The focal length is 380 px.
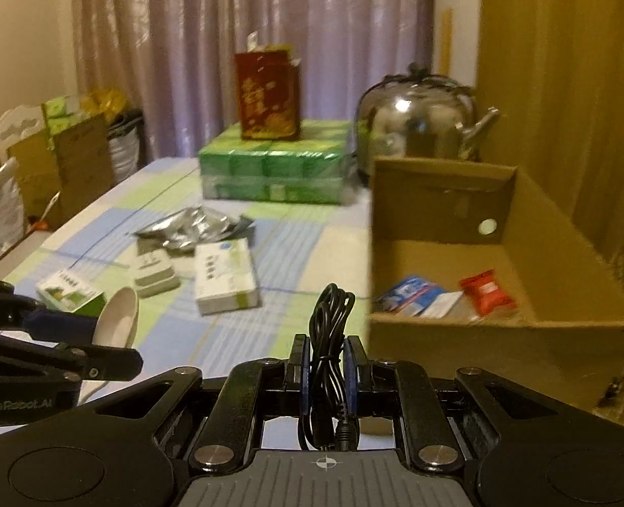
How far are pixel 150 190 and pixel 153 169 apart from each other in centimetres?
12.8

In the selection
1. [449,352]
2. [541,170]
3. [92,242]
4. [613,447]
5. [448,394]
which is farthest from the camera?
[541,170]

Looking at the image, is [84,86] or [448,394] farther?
[84,86]

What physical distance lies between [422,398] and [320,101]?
1.642 meters

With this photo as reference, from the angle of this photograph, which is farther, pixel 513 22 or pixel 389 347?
pixel 513 22

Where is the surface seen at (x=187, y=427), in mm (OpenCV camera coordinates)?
(-27, 37, 75)

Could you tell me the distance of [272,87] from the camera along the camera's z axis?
62.4 centimetres

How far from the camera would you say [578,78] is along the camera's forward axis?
619 mm

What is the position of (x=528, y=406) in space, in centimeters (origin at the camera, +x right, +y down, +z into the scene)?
(4.7, 3.4, 7.0)

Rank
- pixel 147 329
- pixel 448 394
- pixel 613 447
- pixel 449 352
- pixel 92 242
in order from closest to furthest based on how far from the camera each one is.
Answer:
pixel 613 447 < pixel 448 394 < pixel 449 352 < pixel 147 329 < pixel 92 242

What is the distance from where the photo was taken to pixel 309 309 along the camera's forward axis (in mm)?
440

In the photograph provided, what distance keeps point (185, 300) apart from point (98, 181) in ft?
3.915

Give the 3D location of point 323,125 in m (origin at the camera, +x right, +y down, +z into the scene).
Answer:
(0.023, -0.268, 0.775)

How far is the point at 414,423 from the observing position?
65mm

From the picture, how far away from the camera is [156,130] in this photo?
5.467 ft

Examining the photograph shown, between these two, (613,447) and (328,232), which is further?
(328,232)

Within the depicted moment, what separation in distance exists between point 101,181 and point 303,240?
1.190 meters

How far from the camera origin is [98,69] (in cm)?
160.8

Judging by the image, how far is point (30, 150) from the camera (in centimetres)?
106.3

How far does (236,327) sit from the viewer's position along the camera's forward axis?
414 millimetres

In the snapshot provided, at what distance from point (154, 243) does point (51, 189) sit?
36.78 inches

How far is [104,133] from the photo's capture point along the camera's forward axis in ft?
4.456

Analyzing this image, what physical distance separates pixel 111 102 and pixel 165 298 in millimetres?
1460
